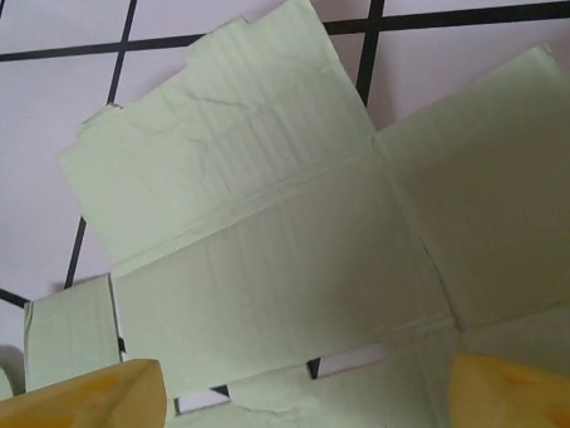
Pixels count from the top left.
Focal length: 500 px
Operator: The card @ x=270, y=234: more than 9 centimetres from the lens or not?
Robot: Yes
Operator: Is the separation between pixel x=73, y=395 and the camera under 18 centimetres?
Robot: Yes
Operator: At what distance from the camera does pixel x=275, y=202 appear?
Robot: Looks like 13.5 centimetres.
